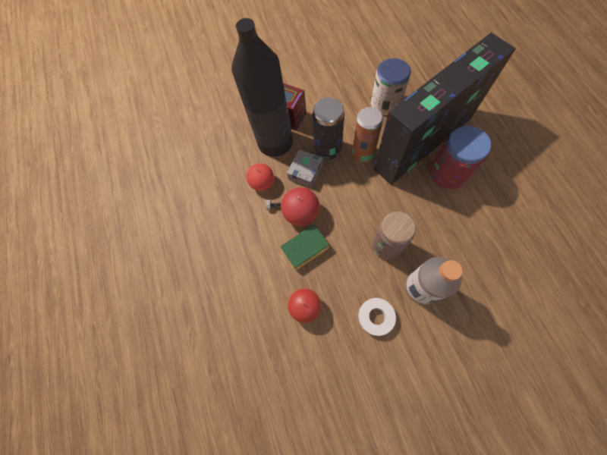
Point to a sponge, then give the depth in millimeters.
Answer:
[304,246], 673 millimeters

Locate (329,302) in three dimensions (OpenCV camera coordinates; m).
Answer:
(0.053, 0.152, 0.657)

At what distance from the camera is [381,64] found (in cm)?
71.7

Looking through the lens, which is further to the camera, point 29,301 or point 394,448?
point 29,301

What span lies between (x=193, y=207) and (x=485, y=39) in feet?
2.257

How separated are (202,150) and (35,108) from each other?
51.3 centimetres

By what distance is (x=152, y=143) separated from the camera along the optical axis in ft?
2.691

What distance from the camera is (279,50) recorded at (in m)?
0.898

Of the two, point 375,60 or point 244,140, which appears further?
point 375,60

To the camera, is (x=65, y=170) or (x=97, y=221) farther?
(x=65, y=170)

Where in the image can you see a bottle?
[434, 280]

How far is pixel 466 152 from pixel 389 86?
22.6cm

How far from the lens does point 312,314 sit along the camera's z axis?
23.69 inches

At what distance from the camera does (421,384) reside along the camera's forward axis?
59.6 centimetres

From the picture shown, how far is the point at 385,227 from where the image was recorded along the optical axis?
1.888 ft

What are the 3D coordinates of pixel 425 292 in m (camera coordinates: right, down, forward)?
(0.210, 0.112, 0.556)

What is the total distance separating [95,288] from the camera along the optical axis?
70.1cm

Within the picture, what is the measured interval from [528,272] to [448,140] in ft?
1.022

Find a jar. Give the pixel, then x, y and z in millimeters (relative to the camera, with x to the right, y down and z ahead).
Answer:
[328, 127], at (50, -202, 652)

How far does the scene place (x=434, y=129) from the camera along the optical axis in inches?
24.75
